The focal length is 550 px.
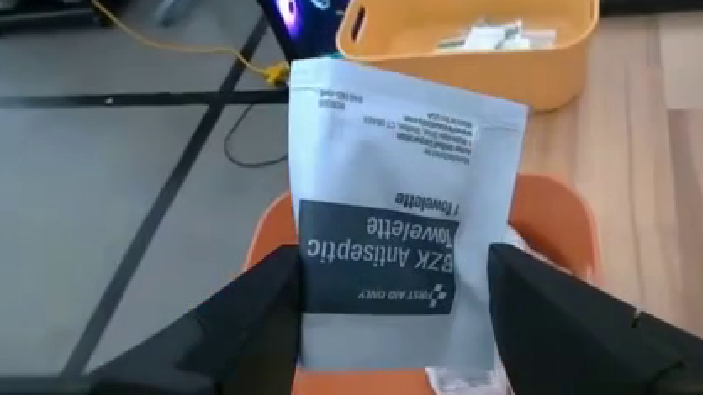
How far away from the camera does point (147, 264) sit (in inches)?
63.42

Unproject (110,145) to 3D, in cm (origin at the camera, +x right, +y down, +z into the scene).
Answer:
(-90.3, -19.5, 202.0)

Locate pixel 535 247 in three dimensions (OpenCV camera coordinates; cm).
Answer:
(11.8, 3.2, 35.1)

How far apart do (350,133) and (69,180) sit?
2126mm

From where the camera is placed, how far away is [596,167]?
400mm

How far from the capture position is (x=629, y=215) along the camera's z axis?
0.370 meters

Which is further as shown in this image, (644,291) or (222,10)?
(222,10)

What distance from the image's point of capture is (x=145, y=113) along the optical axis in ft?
6.836

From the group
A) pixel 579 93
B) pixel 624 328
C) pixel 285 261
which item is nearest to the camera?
pixel 624 328

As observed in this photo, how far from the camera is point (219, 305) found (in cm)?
7.7

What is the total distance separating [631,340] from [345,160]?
0.176 feet

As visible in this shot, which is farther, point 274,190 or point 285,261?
point 274,190

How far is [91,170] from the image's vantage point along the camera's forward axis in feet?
6.433

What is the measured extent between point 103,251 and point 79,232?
5.89 inches

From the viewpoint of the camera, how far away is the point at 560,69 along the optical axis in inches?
15.61

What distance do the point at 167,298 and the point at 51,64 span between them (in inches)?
64.55

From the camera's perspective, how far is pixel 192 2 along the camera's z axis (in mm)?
2514
